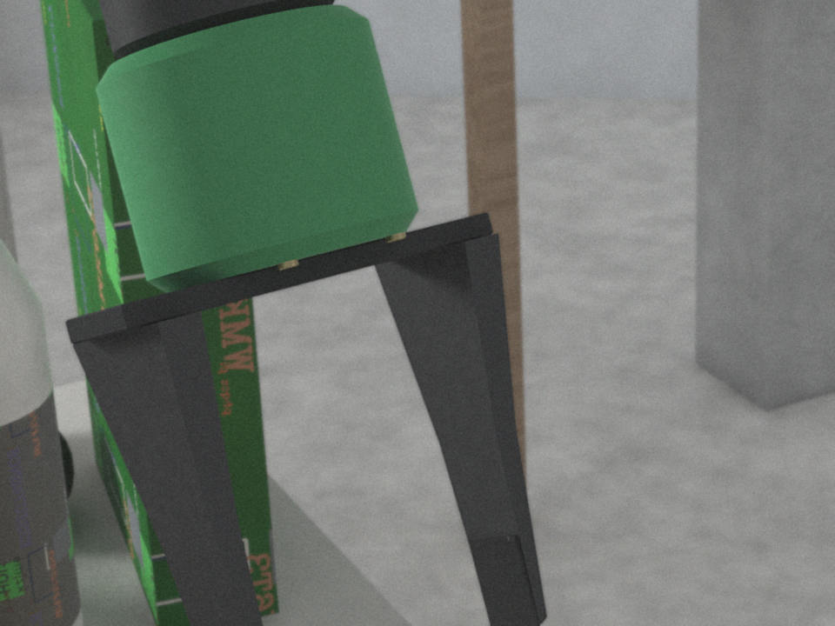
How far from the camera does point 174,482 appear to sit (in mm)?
507

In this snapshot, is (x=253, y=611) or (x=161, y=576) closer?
(x=253, y=611)

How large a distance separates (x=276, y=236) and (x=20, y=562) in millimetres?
473

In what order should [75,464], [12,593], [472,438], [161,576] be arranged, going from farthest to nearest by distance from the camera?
1. [75,464]
2. [161,576]
3. [12,593]
4. [472,438]

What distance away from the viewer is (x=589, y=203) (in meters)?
3.47

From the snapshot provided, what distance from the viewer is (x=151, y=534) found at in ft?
3.33

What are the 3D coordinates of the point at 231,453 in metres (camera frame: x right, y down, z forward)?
(-0.085, 0.064, 1.012)

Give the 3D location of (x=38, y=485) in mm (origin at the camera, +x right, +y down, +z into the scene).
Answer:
(-160, 73, 938)

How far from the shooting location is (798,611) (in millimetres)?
2390

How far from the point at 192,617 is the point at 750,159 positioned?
7.378 ft

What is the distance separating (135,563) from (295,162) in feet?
2.02

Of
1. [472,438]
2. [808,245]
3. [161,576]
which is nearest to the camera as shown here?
[472,438]

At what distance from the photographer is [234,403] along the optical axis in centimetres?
100.3

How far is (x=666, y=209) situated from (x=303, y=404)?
2.673ft

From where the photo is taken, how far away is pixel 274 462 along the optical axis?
2748 millimetres

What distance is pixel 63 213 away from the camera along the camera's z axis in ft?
11.60

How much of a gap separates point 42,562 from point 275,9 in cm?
48.6

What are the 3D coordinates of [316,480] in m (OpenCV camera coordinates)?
(-0.123, 0.204, 2.702)

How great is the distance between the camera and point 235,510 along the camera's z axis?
506 mm

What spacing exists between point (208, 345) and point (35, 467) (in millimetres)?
100

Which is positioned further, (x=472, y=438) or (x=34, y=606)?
(x=34, y=606)

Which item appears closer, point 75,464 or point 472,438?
point 472,438

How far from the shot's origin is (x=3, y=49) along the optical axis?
160.00 inches
